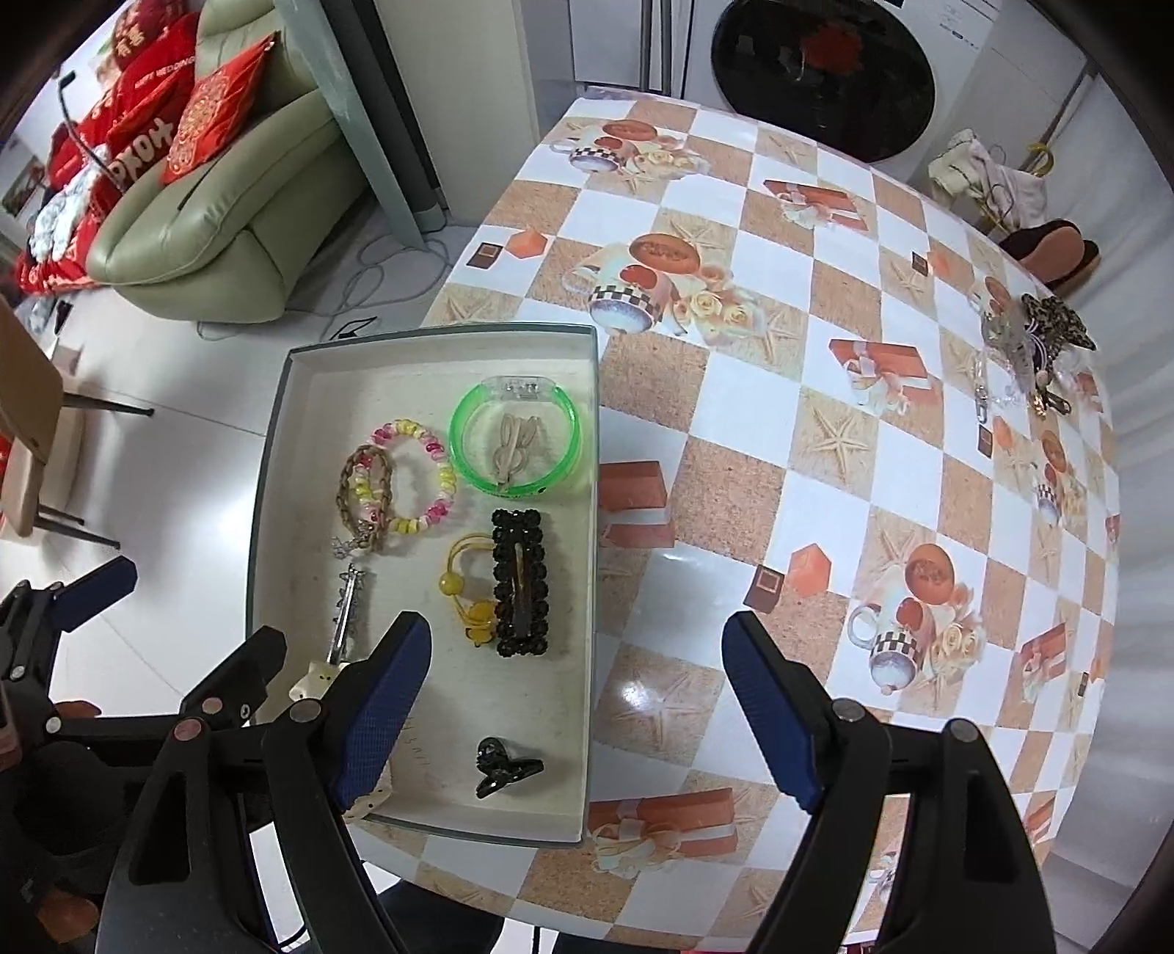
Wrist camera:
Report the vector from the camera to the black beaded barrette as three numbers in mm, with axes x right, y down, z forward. [-29, 45, 242]
